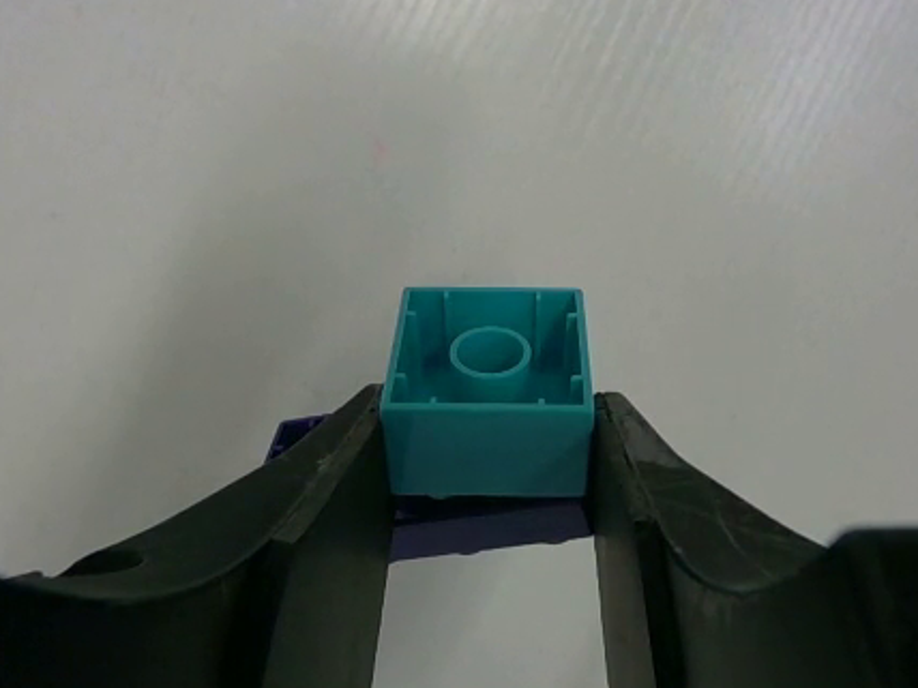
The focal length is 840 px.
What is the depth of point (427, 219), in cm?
23.8
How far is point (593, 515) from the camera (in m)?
0.128
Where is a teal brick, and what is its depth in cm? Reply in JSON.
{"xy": [487, 391], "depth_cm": 13.1}
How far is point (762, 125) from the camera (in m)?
0.247
